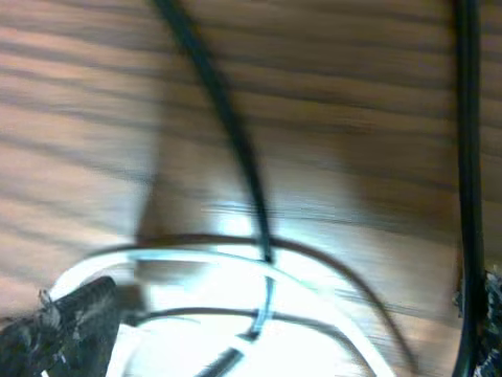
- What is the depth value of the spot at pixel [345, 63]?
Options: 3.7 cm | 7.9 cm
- 7.9 cm
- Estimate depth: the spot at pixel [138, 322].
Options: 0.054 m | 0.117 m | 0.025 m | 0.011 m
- 0.117 m
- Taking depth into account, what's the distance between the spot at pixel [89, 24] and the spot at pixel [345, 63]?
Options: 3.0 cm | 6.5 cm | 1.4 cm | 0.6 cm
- 6.5 cm
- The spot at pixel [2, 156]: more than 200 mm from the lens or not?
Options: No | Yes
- No
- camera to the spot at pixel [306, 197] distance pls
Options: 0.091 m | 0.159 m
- 0.091 m
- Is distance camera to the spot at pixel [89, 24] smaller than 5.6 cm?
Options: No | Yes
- No
